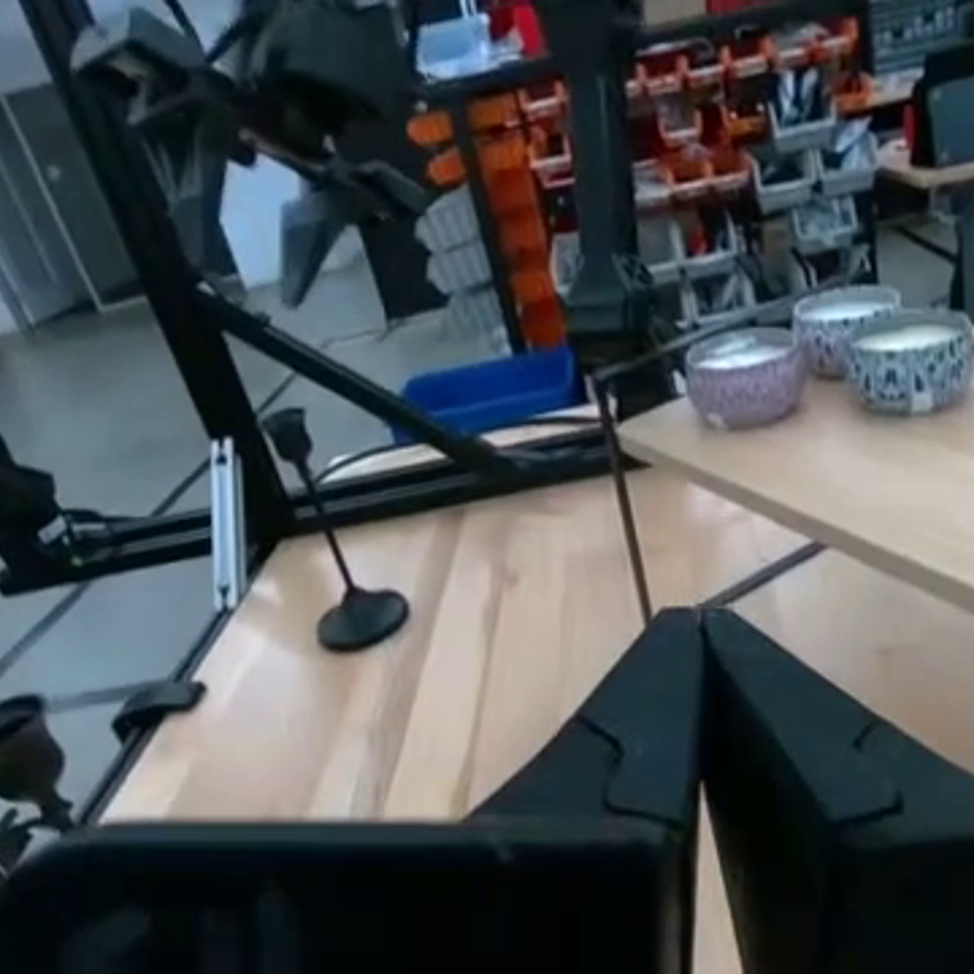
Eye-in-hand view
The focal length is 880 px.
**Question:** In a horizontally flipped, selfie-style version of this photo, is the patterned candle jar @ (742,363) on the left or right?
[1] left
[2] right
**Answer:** 1

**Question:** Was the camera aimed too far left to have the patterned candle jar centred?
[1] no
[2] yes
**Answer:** 2

